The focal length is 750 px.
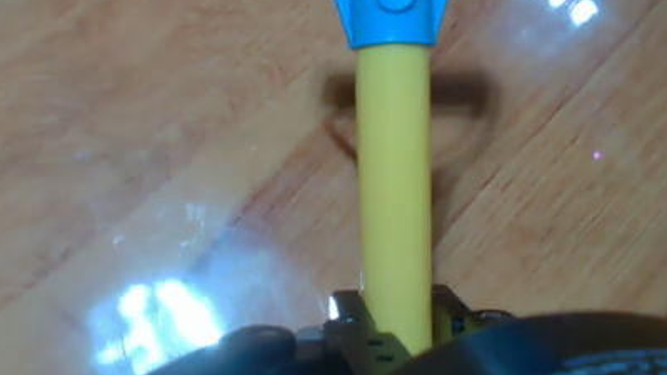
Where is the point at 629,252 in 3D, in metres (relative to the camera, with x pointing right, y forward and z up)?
(0.131, 0.352, -0.028)

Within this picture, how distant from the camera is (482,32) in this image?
381 millimetres

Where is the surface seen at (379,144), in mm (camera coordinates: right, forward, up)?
(10, 173, 10)

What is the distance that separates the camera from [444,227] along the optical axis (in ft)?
1.15

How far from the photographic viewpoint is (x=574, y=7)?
38.8 cm

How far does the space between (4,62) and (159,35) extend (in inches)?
3.07

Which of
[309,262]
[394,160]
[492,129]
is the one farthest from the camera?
[492,129]

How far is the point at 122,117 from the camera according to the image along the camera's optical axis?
35.6cm

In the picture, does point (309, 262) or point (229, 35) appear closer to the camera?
point (309, 262)

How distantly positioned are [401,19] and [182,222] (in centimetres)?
19.9

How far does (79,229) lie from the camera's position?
1.111ft

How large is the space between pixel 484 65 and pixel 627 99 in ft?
0.23

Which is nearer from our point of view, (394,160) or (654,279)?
(394,160)

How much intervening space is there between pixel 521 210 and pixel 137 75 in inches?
7.61

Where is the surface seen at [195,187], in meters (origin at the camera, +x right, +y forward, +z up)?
(-0.064, 0.348, 0.000)

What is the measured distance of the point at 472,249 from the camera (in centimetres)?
34.8

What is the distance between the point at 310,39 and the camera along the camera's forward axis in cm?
37.4

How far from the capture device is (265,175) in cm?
35.2

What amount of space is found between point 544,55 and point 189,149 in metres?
0.18

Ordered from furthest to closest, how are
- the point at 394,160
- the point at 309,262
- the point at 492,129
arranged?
the point at 492,129, the point at 309,262, the point at 394,160

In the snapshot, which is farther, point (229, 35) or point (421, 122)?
point (229, 35)

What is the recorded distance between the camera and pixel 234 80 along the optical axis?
1.199ft

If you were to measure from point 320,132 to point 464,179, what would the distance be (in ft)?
0.23
